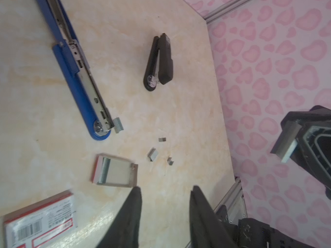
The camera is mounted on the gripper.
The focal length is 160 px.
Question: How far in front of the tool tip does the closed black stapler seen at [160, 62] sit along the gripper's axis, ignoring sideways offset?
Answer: 0.316 meters

